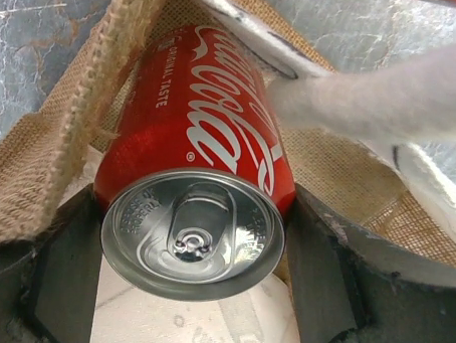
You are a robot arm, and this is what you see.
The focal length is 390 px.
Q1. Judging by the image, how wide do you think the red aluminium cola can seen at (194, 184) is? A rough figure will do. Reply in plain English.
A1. Side to side, the width of the red aluminium cola can seen at (194, 184) is about 6 centimeters.

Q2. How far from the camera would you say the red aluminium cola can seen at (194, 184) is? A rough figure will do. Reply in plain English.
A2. The red aluminium cola can seen at (194, 184) has a depth from the camera of 11 centimeters.

